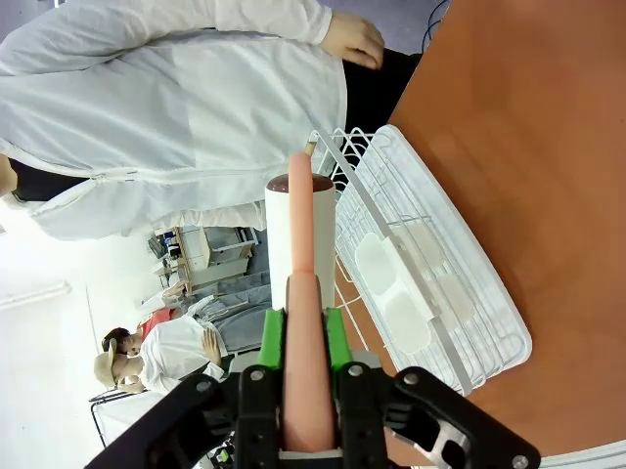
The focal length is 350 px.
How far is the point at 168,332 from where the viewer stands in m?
1.679

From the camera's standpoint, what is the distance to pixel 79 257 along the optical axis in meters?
4.124

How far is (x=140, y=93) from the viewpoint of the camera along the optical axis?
1.665ft

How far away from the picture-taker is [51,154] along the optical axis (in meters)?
0.473

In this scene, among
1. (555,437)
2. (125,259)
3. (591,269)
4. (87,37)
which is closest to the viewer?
(591,269)

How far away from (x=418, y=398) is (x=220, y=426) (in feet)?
0.199

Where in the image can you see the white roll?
(278, 234)

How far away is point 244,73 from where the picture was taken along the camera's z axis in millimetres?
561

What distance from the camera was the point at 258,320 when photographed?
5.825 ft

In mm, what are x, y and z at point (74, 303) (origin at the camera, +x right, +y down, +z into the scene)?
(-3072, 802, 3816)

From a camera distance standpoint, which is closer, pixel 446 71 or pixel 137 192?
pixel 446 71

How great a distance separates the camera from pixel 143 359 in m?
1.611

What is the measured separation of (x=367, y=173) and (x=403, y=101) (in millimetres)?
155

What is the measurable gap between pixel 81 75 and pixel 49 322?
4.443 metres

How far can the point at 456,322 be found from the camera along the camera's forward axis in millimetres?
388

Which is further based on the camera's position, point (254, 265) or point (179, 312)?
point (254, 265)

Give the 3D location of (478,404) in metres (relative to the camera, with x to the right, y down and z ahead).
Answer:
(0.273, 0.270, 0.502)

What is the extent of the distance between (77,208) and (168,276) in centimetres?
452.0
